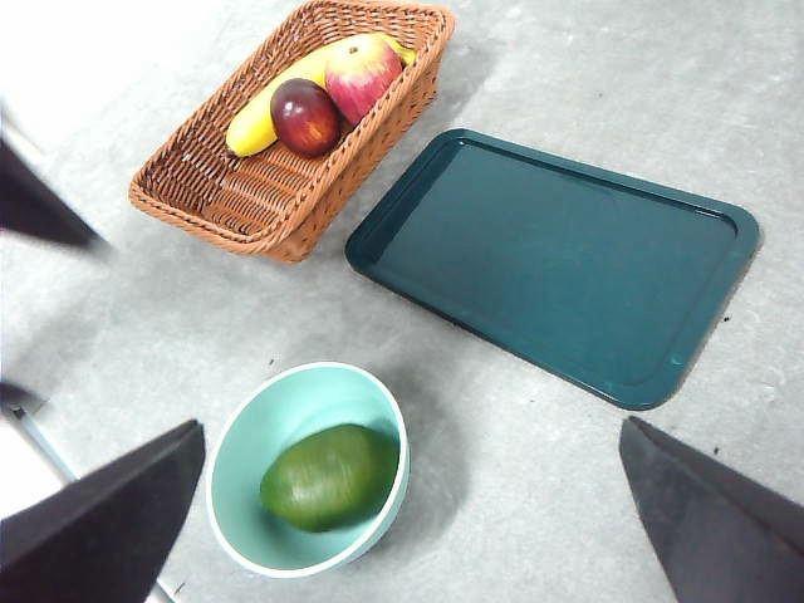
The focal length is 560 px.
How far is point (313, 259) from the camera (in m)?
0.479
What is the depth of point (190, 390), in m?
0.440
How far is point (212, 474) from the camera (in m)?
0.321
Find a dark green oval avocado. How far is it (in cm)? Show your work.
Location: (329, 475)
Opposite edges: (319, 431), (343, 525)
Size in the image = sqrt((343 - 319)^2 + (525 - 431)^2) = 97 px
Real size ≈ 5.3 cm
Depth = focal length * real size / size in the image = 560 * 5.3 / 97 = 30.6 cm
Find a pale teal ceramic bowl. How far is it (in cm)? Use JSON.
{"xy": [378, 429], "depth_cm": 35.2}
